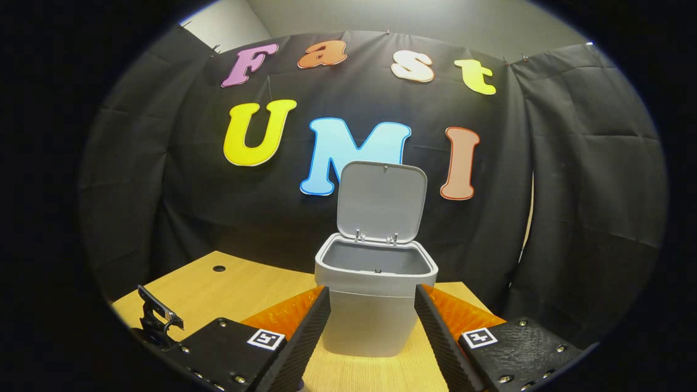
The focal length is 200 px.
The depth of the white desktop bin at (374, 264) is 44.7 cm.
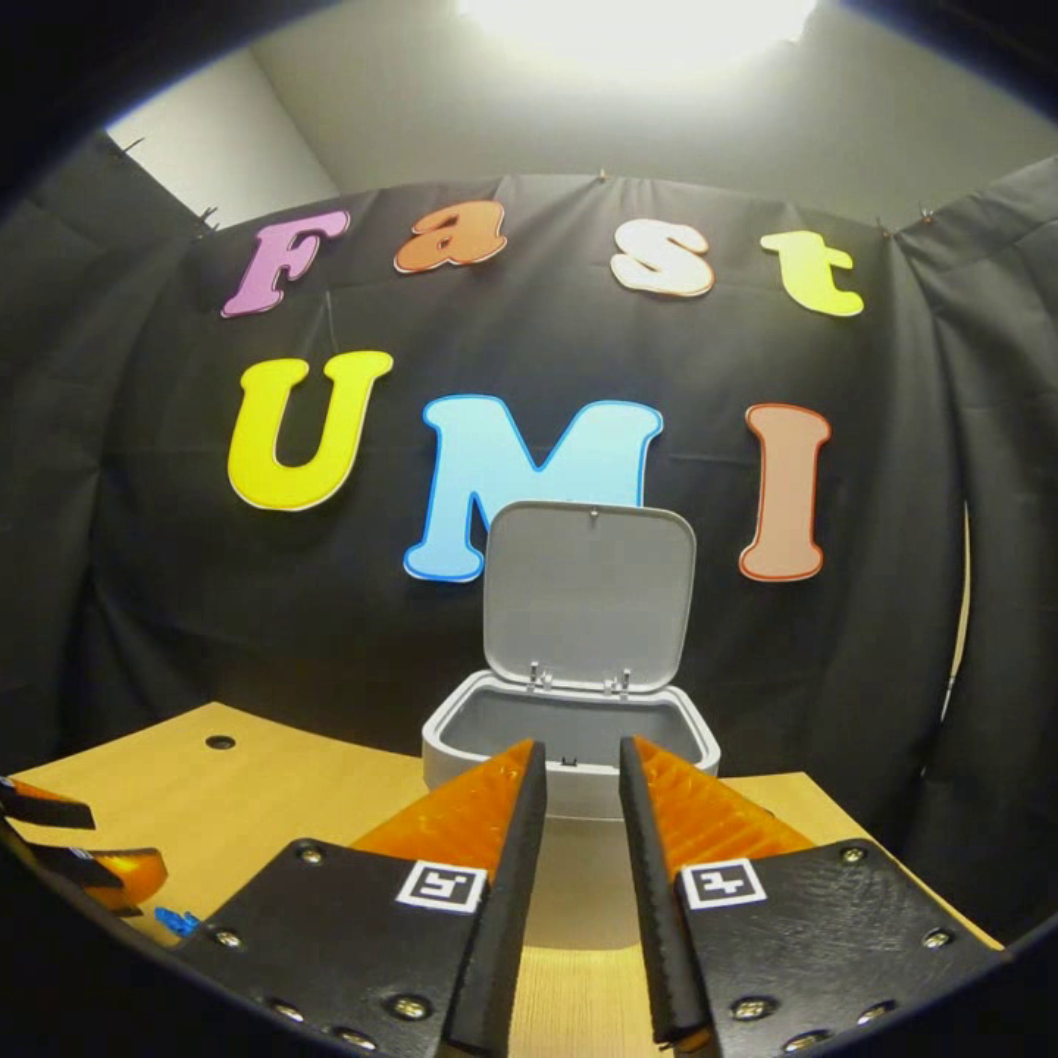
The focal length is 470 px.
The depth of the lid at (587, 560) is 41.8 cm.
